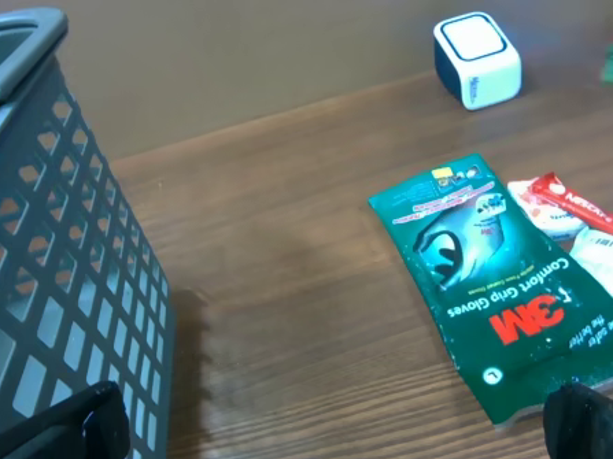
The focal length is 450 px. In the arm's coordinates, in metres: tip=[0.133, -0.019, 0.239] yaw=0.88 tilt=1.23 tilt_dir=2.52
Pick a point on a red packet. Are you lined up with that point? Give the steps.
Red packet: at (602, 215)
Going straight down, the gripper lands: below the picture
Error right in the picture ≈ 0.210 m
Error up in the picture ≈ 0.275 m
Picture right, in the arm's axes = (cos(yaw), sin(yaw)) = (cos(0.88), sin(0.88)) = (0.637, 0.771)
Picture up, in the arm's axes = (-sin(yaw), cos(yaw)) = (-0.771, 0.637)
Move = error right · picture right + error up · picture up = 0.210 · (0.637, 0.771) + 0.275 · (-0.771, 0.637) = (-0.078, 0.337) m
Goal = tip + move = (0.133, -0.019) + (-0.078, 0.337) = (0.055, 0.318) m
Length of the move = √((-0.078)² + 0.337²) = 0.346 m
Lined up (within 0.02 m)? 0.346 ≥ 0.02, so no
